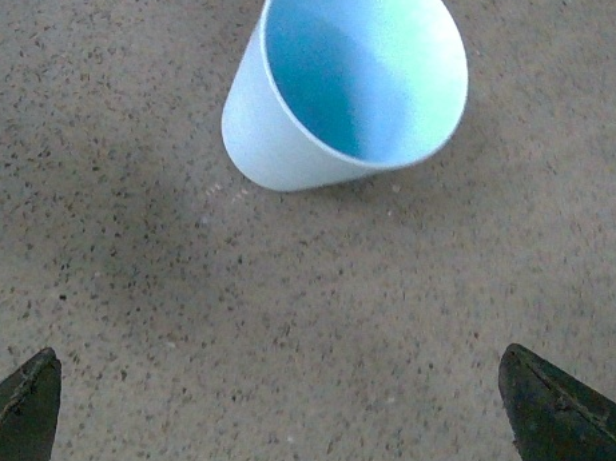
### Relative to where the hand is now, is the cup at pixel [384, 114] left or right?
My answer: right.

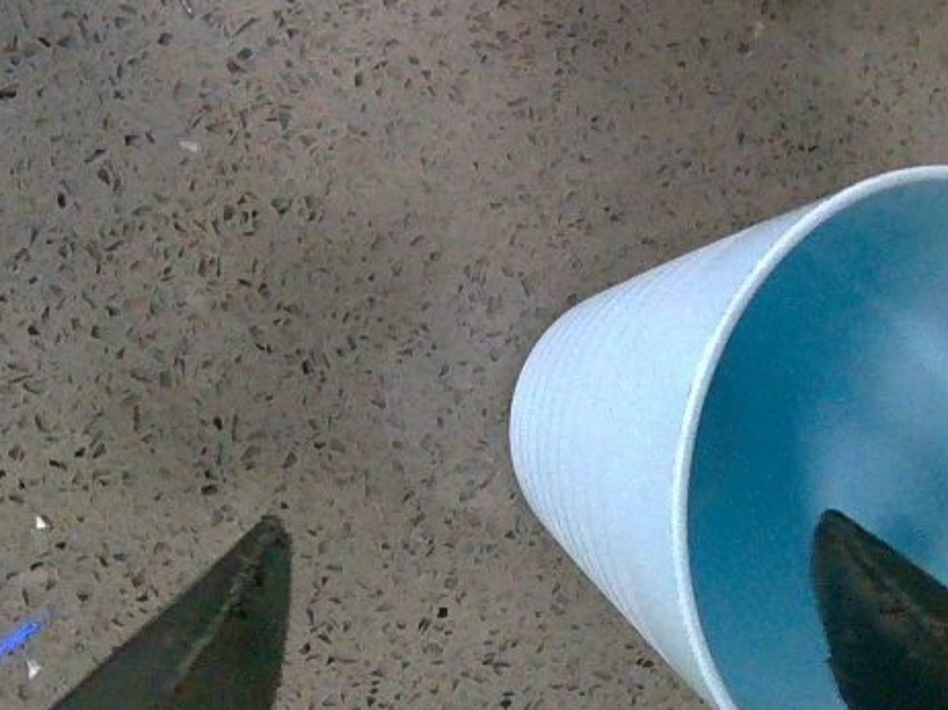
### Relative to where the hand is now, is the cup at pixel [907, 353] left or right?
My answer: right.

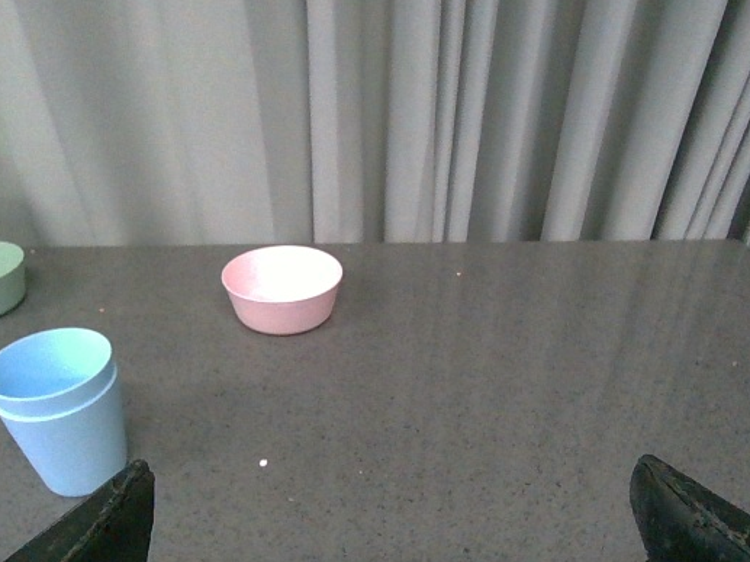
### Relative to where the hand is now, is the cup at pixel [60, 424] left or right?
My answer: left.

